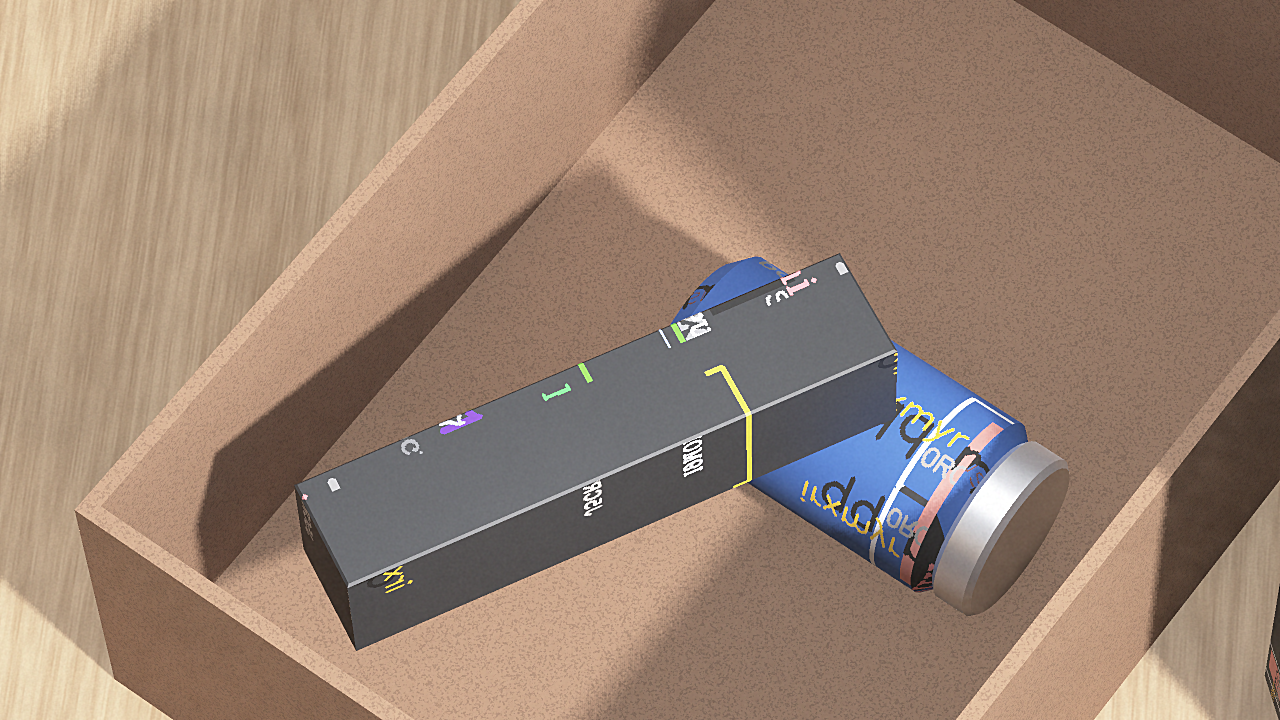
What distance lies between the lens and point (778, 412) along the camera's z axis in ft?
6.006

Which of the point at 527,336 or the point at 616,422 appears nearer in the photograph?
the point at 616,422

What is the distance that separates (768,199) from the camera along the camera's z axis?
1981 millimetres

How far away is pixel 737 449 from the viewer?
6.031 feet

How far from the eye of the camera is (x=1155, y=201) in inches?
77.85

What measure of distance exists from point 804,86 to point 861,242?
6.3cm

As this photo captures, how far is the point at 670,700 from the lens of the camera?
74.63 inches

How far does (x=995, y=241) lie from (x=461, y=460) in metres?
0.241

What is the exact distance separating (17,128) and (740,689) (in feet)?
1.051

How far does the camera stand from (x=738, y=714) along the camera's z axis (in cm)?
189.3

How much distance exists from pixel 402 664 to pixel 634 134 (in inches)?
8.19

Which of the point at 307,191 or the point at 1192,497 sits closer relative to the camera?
the point at 1192,497

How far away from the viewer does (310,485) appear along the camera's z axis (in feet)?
5.951

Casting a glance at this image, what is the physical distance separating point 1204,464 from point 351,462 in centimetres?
26.0

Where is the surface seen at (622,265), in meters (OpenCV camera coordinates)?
(-0.006, -0.031, 1.970)

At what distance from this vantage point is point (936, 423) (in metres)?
1.869

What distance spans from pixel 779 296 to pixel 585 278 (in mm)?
139

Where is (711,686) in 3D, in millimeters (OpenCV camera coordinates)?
(23, 104, 1898)

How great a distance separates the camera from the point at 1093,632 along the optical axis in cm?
182.5

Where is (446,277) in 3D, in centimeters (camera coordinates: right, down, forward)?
(-6.3, -2.7, 194.5)

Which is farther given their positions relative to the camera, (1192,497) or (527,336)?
(527,336)
